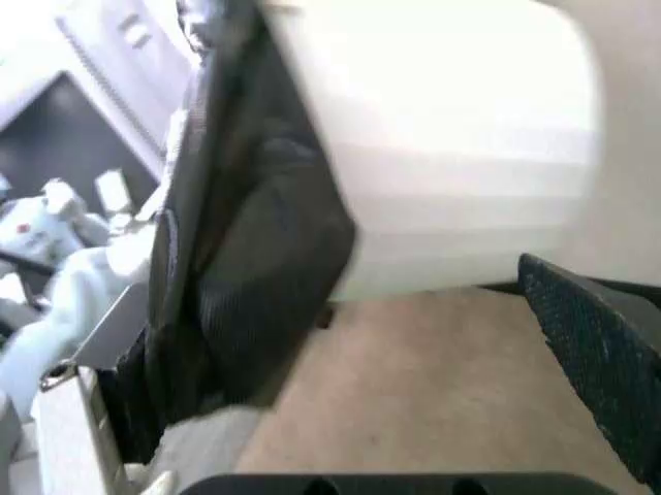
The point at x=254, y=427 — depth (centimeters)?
about 92.2 cm

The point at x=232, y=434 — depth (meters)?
about 0.972 m

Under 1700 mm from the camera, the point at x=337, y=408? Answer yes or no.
yes

